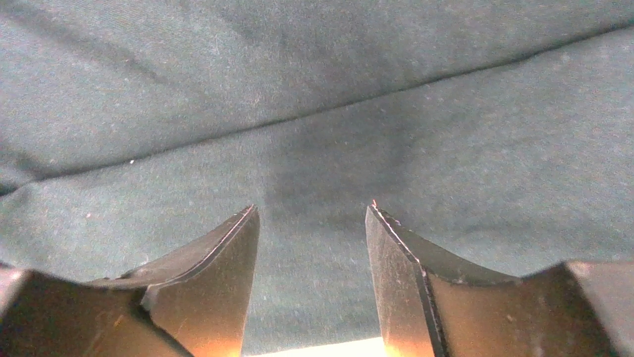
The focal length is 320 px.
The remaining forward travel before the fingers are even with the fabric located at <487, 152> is 2.1 cm.
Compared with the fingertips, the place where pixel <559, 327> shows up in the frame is lower.
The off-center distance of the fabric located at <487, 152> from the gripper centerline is 8.2 cm to the right.
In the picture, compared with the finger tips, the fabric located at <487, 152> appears higher.
